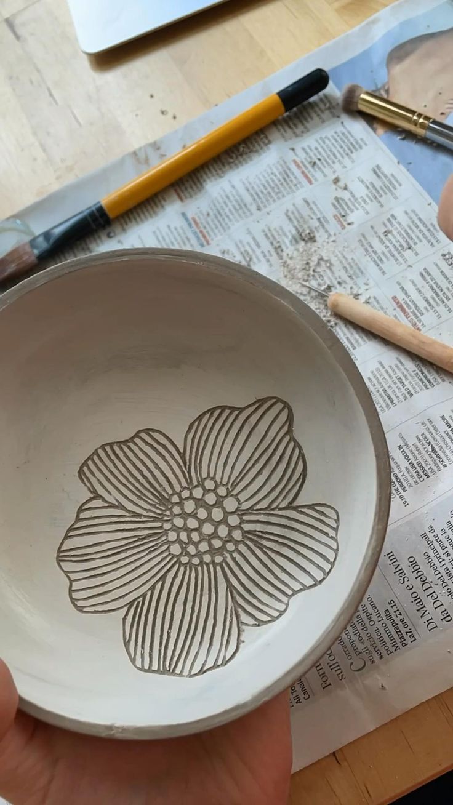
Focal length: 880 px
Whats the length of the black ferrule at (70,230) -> 3.5 centimetres
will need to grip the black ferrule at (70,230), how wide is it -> 0.9 centimetres
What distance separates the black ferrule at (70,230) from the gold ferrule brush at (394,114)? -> 14.5 centimetres
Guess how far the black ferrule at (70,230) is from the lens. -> 37.1 centimetres
